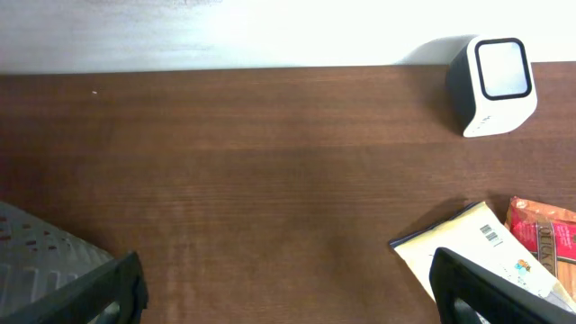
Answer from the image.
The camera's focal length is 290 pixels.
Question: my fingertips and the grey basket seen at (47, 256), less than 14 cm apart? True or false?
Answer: False

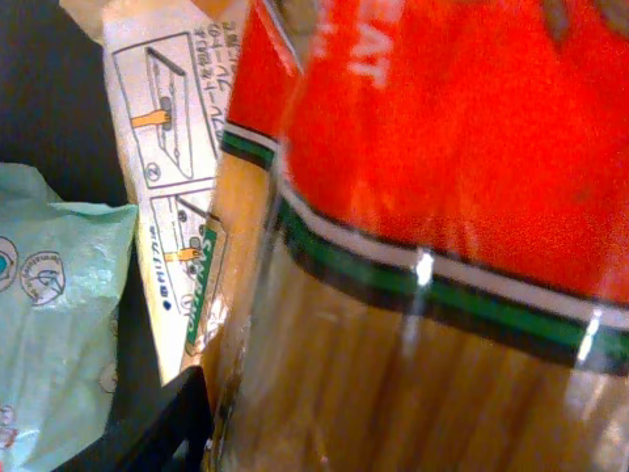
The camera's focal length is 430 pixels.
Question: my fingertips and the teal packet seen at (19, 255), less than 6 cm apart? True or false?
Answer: False

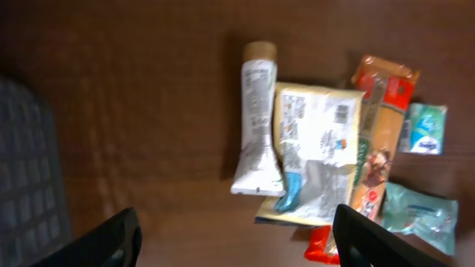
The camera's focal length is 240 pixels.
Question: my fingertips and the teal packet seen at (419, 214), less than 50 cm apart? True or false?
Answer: True

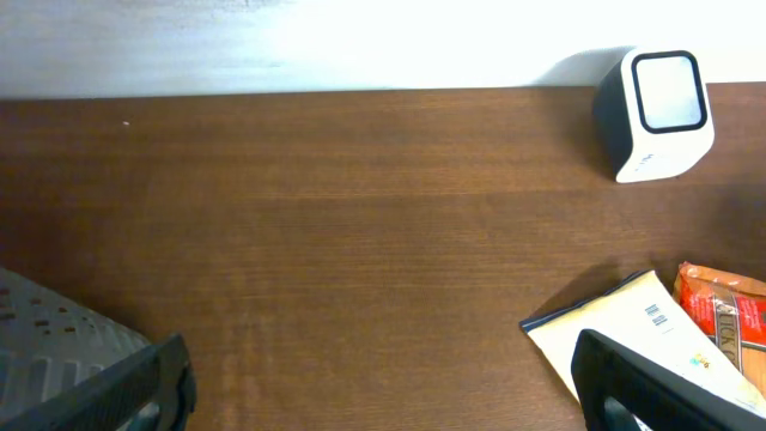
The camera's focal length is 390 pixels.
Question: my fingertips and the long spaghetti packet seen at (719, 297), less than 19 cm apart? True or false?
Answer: False

